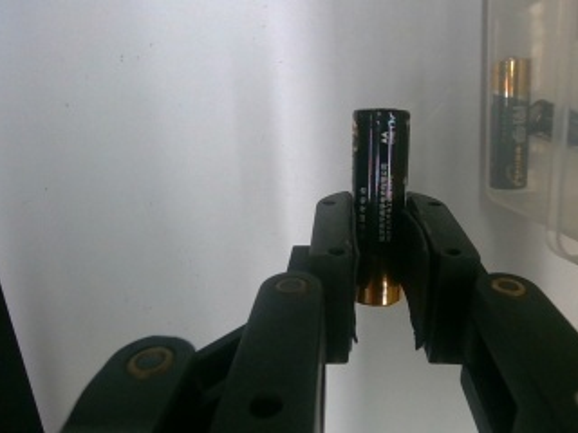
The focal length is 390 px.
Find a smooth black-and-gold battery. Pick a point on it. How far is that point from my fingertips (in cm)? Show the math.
Where the fingertips would meet: at (377, 239), depth: about 11.2 cm
Smooth black-and-gold battery: at (510, 80), depth: about 14.4 cm
Ahead = object depth - fingertip depth = 14.4 - 11.2 = 3.2 cm
Right of the fingertips: about 5.2 cm
Down from the fingertips: about -5.7 cm
Distance = sqrt(ahead^2 + right^2 + down^2) = sqrt(3.2^2 + 5.2^2 + (-5.7)^2) = 8.4 cm
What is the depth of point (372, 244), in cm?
9.1
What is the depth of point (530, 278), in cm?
20.4
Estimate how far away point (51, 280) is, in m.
0.178
